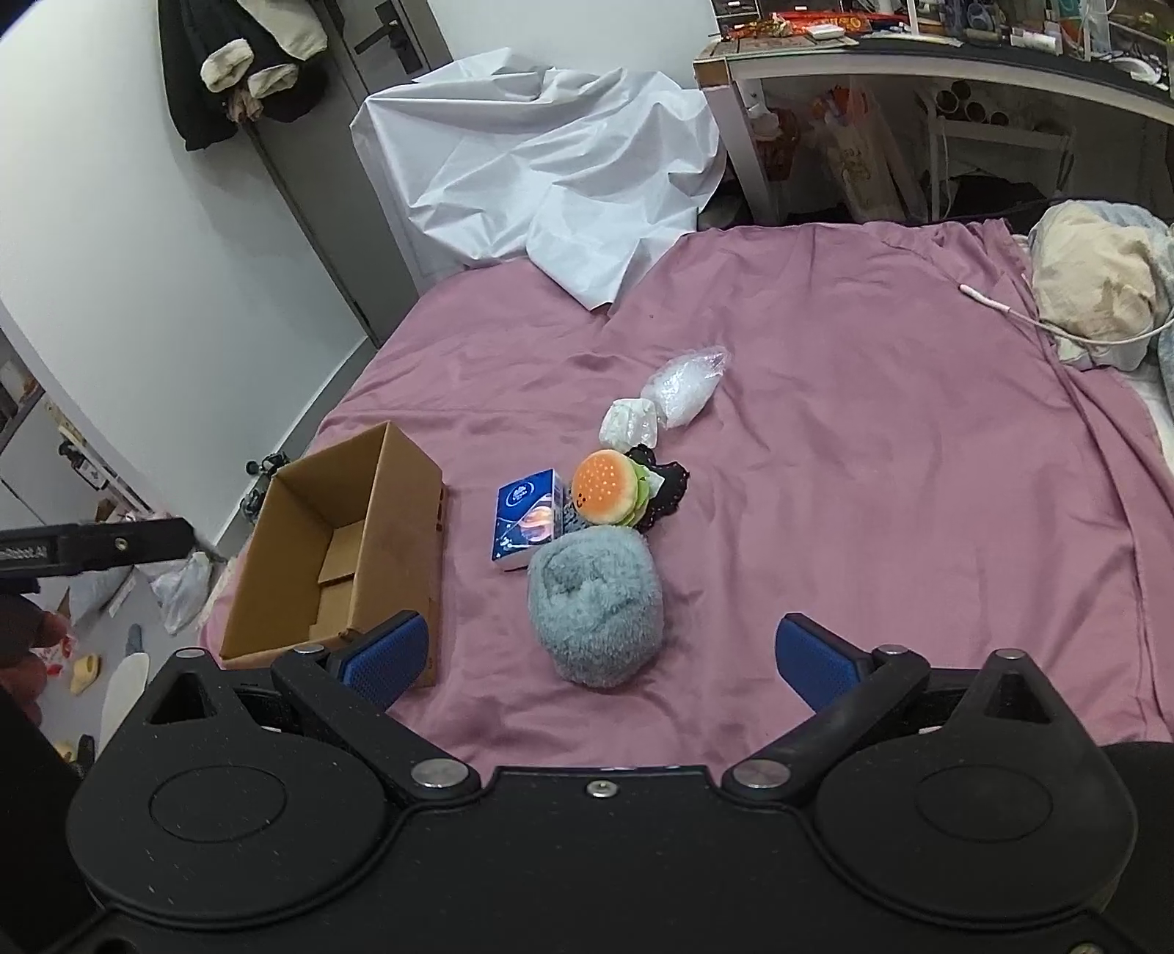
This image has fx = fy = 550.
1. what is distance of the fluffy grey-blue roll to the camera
It's roughly 29.7 cm from the lens.
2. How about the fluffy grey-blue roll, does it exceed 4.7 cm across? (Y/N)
Y
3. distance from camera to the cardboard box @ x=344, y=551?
50.5 cm or so.
